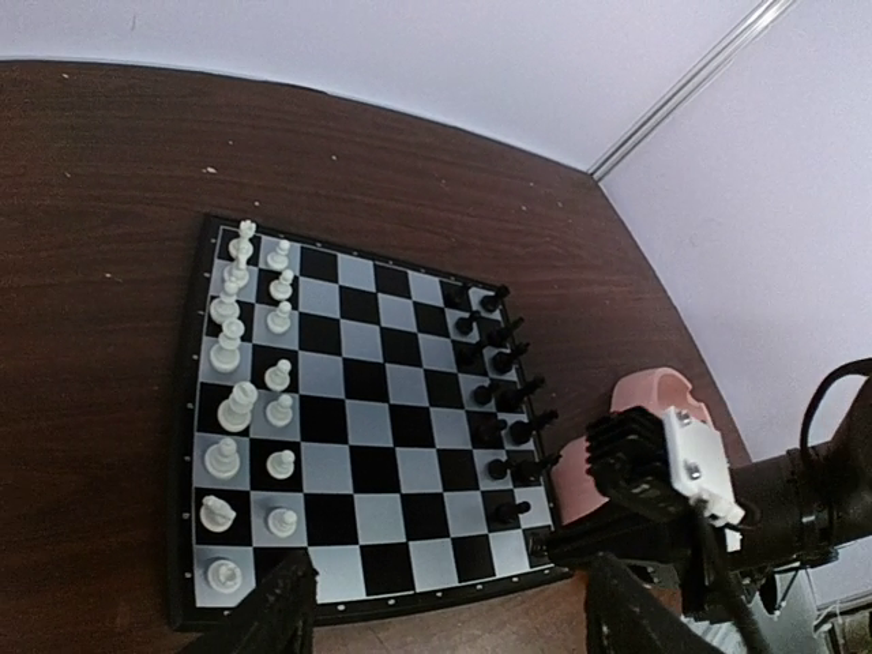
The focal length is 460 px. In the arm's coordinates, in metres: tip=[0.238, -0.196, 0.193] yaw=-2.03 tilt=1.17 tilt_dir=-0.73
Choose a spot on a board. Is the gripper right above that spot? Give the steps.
Board: pixel (391, 493)
Going straight down, the gripper lands at: (279, 605)
Error right in the picture ≈ 0.058 m
Error up in the picture ≈ 0.079 m
Picture right, in the arm's axes = (cos(yaw), sin(yaw)) = (cos(-2.03), sin(-2.03)) = (-0.443, -0.896)
Picture up, in the arm's axes = (-sin(yaw), cos(yaw)) = (0.896, -0.443)
Move = error right × picture right + error up × picture up = 0.058 × (-0.443, -0.896) + 0.079 × (0.896, -0.443) = (0.045, -0.087) m
Target = tip + move = (0.238, -0.196) + (0.045, -0.087) = (0.283, -0.283) m
Distance to move = √(0.045² + (-0.087)²) = 0.098 m
Lined up (within 0.02 m)? 0.098 ≥ 0.02, so no
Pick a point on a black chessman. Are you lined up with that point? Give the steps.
Black chessman: pixel (522, 429)
Going straight down, the gripper lands at: (279, 605)
Error right in the picture ≈ 0.161 m
Error up in the picture ≈ 0.149 m
Picture right, in the arm's axes = (cos(yaw), sin(yaw)) = (cos(-2.03), sin(-2.03)) = (-0.443, -0.896)
Picture up, in the arm's axes = (-sin(yaw), cos(yaw)) = (0.896, -0.443)
Move = error right × picture right + error up × picture up = 0.161 × (-0.443, -0.896) + 0.149 × (0.896, -0.443) = (0.062, -0.210) m
Target = tip + move = (0.238, -0.196) + (0.062, -0.210) = (0.300, -0.406) m
Distance to move = √(0.062² + (-0.210)²) = 0.219 m
Lined up (within 0.02 m)? 0.219 ≥ 0.02, so no
